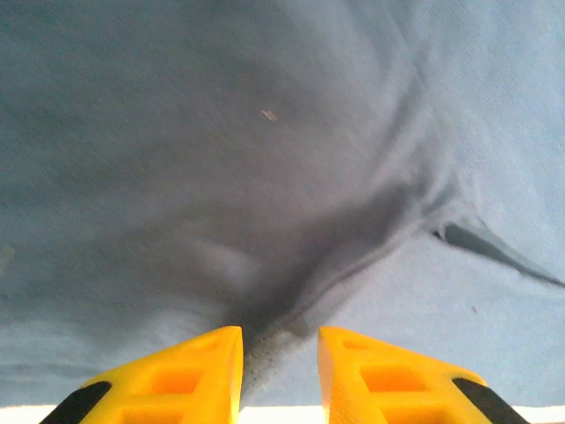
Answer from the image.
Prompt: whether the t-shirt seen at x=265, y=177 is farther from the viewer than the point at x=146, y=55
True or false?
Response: true

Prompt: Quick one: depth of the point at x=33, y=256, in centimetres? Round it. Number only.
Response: 9

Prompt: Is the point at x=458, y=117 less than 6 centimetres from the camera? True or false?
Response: false

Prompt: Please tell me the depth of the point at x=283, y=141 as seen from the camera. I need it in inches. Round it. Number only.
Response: 4

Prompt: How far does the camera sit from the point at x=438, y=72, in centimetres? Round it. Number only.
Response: 11

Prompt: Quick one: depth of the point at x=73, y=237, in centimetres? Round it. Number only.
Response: 9

